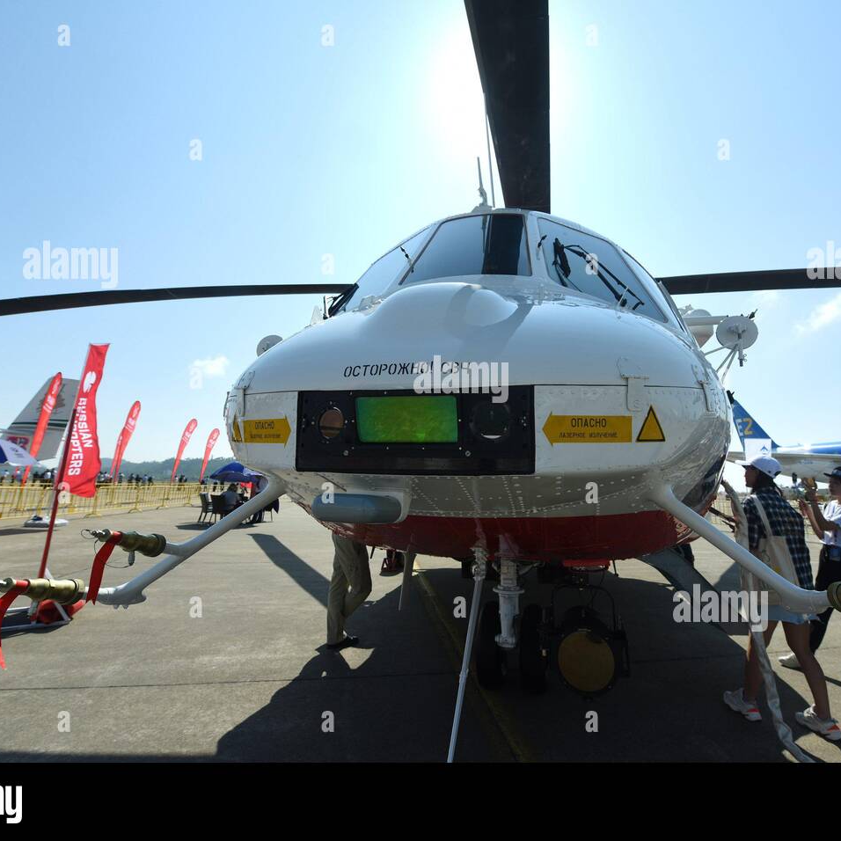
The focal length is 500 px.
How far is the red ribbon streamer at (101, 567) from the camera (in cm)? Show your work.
Edges: (113, 533), (87, 602)
Actual size ≈ 28.6 cm
Size in the image = sqrt((113 - 87)^2 + (602 - 533)^2) = 74 px
Depth = focal length * actual size / size in the image = 500 * 28.6 / 74 = 193.2 cm
